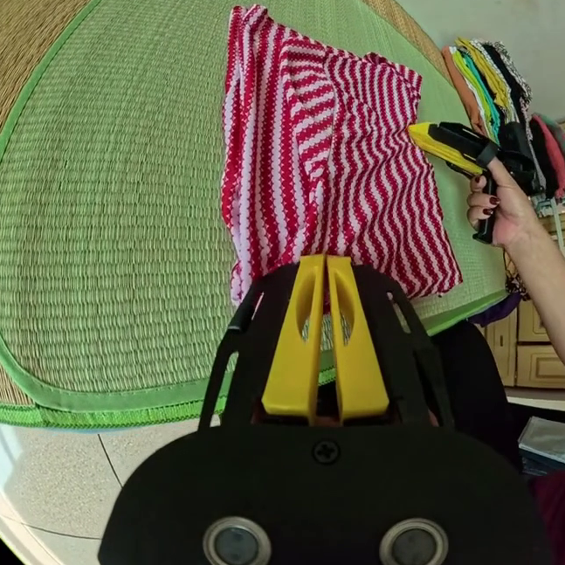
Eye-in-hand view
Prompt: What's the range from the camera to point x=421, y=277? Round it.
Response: 30 cm

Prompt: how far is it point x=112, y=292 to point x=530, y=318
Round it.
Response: 245 cm

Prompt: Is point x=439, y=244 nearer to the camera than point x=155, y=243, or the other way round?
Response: point x=155, y=243

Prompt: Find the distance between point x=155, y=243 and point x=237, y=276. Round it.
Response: 7 cm

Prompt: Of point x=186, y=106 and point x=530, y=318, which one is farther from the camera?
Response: point x=530, y=318

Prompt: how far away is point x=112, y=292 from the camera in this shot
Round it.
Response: 17 cm

